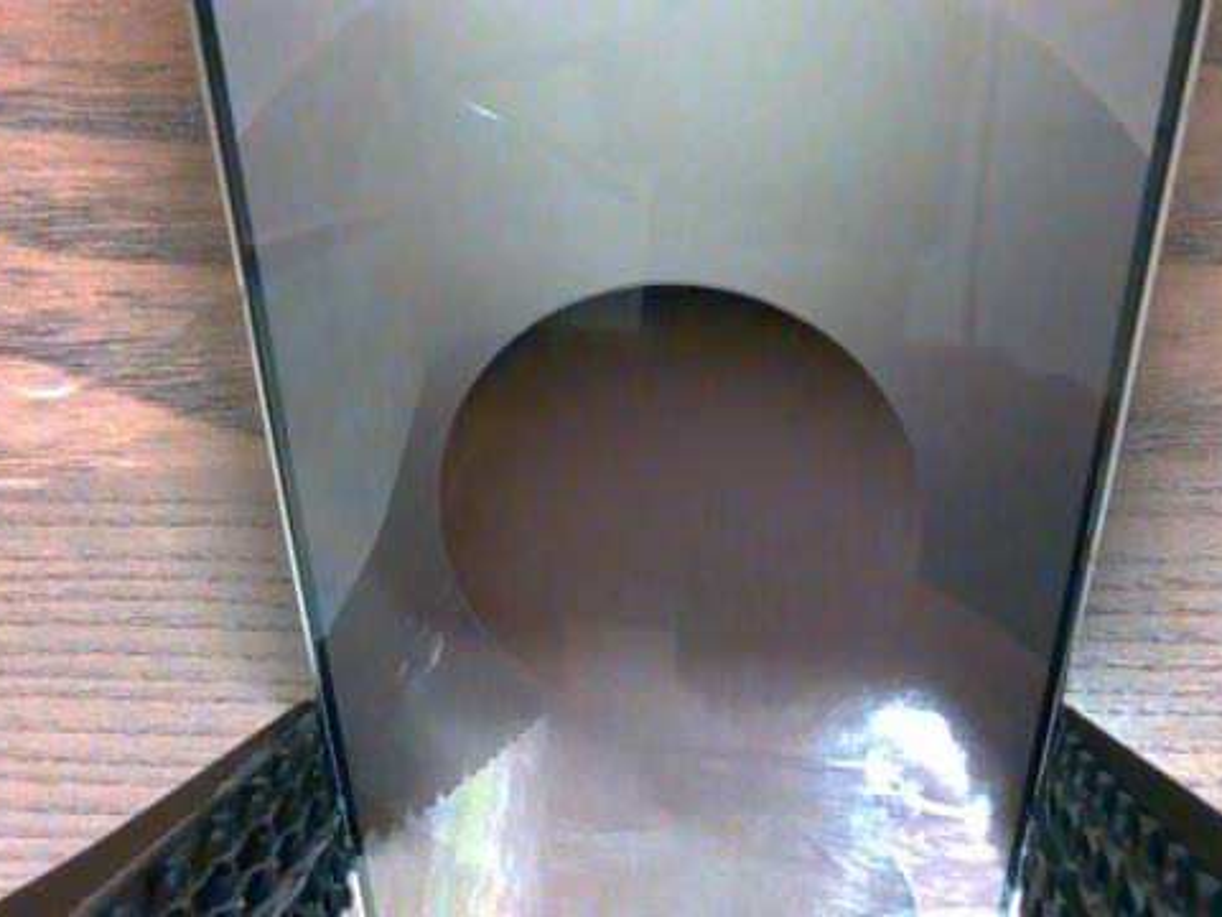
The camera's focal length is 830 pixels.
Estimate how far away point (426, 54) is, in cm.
6.5
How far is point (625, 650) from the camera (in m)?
0.084
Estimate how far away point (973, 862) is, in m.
0.093
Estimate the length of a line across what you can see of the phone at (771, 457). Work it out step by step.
Physical size ≈ 7.9 cm
Edge pixels: (273, 457), (1113, 457)
Size in the image = 1113 − 273 = 840 px
